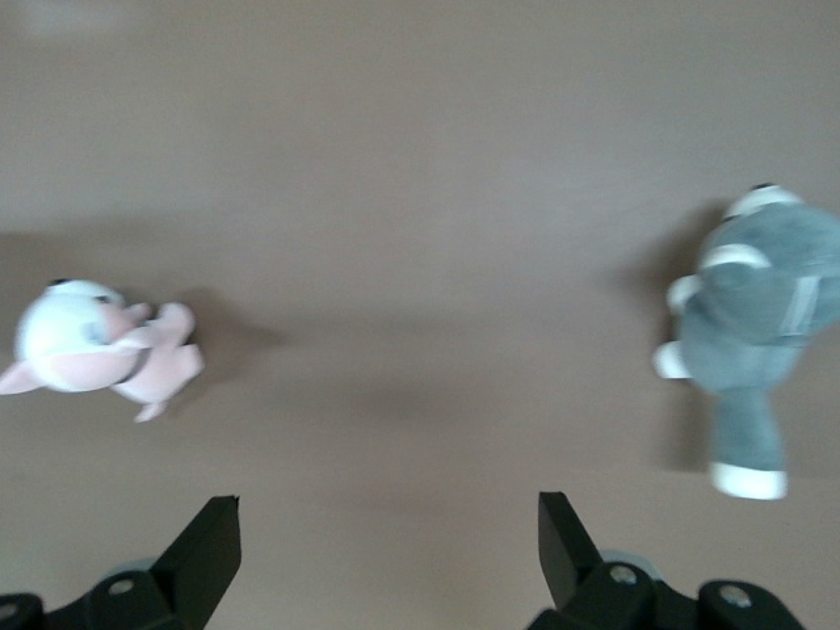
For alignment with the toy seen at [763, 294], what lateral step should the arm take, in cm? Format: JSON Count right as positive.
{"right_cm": 27.8}
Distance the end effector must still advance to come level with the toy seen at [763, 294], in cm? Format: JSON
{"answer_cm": 23.3}
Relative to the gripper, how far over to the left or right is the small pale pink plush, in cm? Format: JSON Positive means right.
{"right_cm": -30.9}
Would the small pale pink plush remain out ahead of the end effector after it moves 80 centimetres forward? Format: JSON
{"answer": false}
